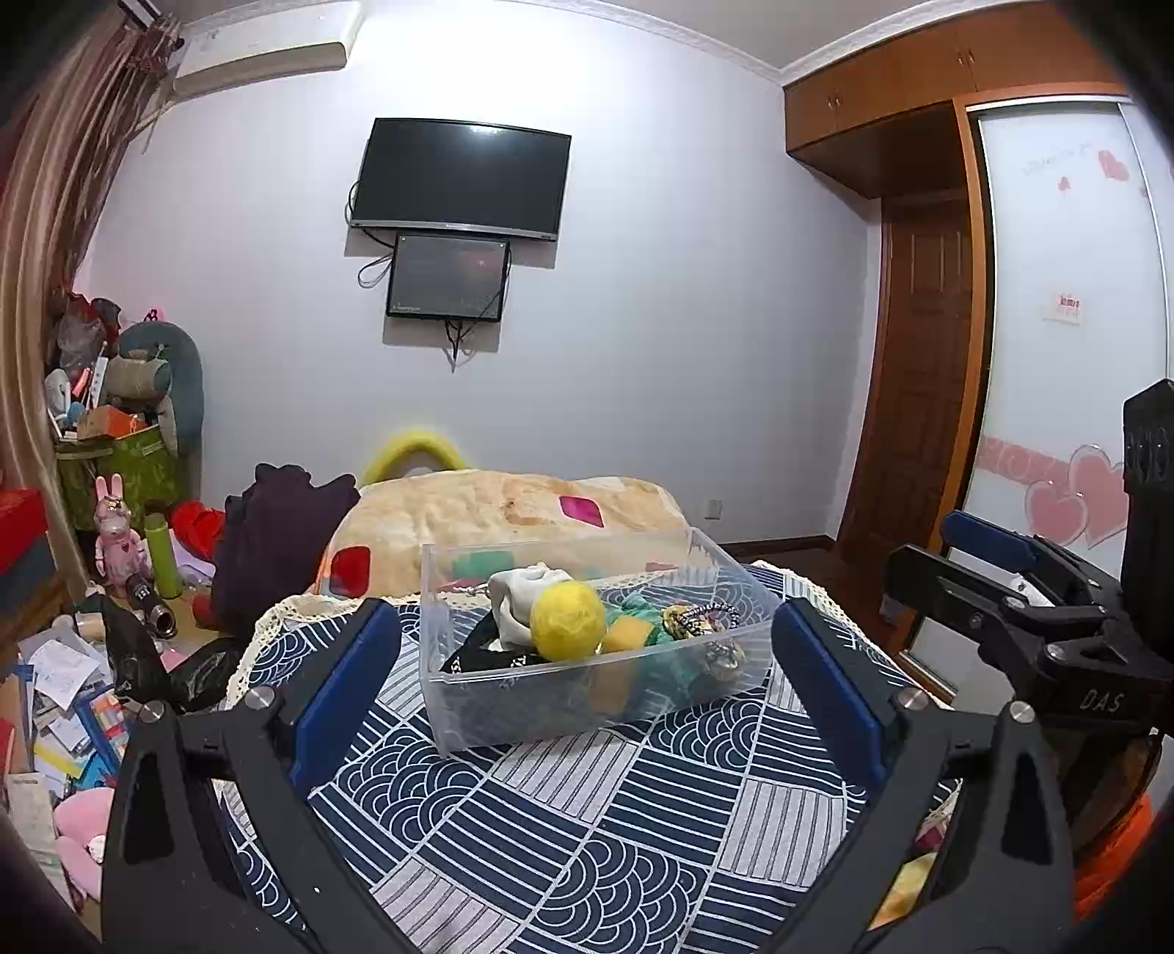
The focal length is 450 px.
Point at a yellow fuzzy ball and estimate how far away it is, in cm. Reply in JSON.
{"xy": [569, 624], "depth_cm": 23.5}
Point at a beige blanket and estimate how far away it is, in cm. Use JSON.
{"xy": [450, 508], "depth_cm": 79.1}
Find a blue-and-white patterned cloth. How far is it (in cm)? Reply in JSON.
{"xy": [682, 829], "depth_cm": 19.3}
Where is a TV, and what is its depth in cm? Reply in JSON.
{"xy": [430, 173], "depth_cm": 121.2}
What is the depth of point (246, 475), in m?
1.35
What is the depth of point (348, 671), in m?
0.08
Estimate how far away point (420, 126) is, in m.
1.14
